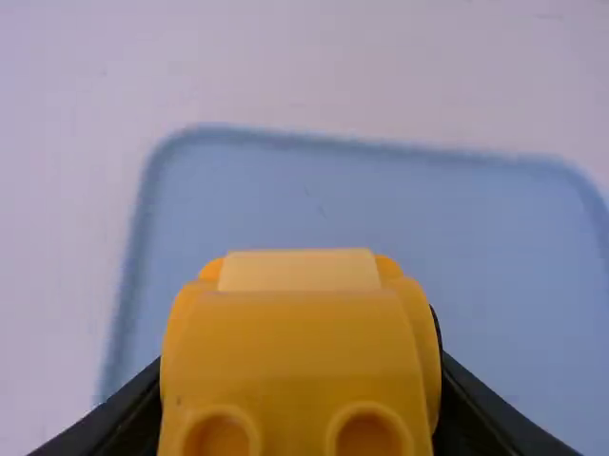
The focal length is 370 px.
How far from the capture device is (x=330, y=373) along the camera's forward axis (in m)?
0.06

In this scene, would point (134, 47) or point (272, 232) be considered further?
point (134, 47)

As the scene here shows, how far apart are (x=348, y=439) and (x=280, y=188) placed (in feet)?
0.52

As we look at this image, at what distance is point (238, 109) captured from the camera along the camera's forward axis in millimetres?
225

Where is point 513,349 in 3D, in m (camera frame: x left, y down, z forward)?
(-0.107, 0.060, 0.191)

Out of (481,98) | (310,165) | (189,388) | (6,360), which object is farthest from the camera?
(481,98)

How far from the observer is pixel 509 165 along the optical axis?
9.19 inches

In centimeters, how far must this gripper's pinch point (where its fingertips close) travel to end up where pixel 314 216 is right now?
11.8

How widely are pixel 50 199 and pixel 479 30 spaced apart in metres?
0.31

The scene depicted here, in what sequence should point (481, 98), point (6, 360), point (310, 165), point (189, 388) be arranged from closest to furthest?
point (189, 388) < point (6, 360) < point (310, 165) < point (481, 98)

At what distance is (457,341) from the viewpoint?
0.19 metres

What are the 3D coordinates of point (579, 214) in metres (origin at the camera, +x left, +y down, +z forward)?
(-0.168, -0.011, 0.226)

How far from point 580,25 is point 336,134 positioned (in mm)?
237

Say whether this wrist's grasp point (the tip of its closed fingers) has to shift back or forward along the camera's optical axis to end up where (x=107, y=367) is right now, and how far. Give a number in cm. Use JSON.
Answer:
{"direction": "forward", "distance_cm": 7.2}

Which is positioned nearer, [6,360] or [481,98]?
[6,360]

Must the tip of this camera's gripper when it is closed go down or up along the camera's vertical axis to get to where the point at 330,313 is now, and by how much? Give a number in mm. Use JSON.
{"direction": "up", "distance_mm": 20}

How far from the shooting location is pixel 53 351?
0.17m

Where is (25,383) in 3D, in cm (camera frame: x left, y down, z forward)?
(12.2, 6.6, 16.1)

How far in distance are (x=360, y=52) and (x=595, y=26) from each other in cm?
20.2

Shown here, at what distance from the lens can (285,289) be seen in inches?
3.09

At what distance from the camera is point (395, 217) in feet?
0.69

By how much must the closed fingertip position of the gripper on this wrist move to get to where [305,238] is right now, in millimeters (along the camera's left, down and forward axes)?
(1, -31, 105)

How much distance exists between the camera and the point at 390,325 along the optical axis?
0.07m

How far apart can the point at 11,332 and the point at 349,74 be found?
0.770 feet

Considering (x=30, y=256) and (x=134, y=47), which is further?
(x=134, y=47)

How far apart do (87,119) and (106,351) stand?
0.429 ft

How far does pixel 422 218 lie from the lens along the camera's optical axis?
0.21m
